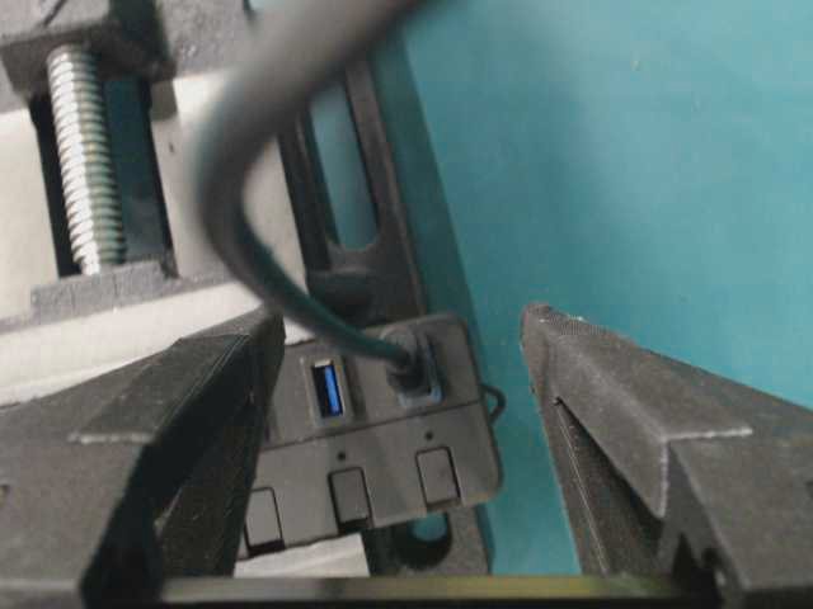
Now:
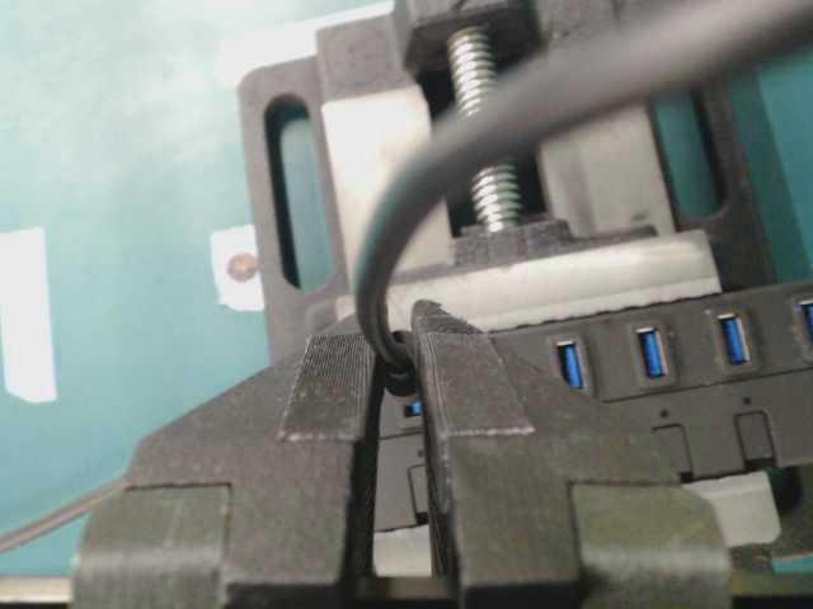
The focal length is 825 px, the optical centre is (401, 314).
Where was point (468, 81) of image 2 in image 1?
[65, 106]
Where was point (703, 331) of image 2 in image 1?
[297, 382]
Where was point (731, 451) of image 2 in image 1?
[323, 513]
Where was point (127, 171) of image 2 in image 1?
out of view
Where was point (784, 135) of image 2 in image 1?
[447, 156]
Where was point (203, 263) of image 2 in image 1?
out of view
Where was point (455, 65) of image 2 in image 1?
[53, 87]
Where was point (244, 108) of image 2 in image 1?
out of view
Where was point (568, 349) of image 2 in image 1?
hidden
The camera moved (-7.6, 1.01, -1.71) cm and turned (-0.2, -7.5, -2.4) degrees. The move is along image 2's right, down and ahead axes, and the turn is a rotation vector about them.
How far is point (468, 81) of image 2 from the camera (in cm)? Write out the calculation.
Match in image 1: (65, 106)
Lens distortion: small
Without the rotation = (65, 106) rotated by (0.2, 7.5, 2.4) degrees = (193, 101)
Disparity in x = 193 - 468 = -275 px
Pixels from centre = 193 - 401 = -208 px
Depth = (focal length * move right - pixels from centre * move ahead) / disparity = (825 * (-7.6) - (-208) * (-1.71)) / (-275) = (-6270 - 355.68) / (-275) = -6625.68 / (-275) = 24.1 cm
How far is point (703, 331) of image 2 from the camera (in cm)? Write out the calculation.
Match in image 1: (297, 382)
Lens distortion: small
Without the rotation = (297, 382) rotated by (0.2, 7.5, 2.4) degrees = (403, 376)
Disparity in x = 403 - 703 = -300 px
Pixels from centre = 403 - 401 = 2 px
Depth = (focal length * move right - pixels from centre * move ahead) / disparity = (825 * (-7.6) - 2 * (-1.71)) / (-300) = (-6270 - (-3.42)) / (-300) = -6266.58 / (-300) = 20.9 cm
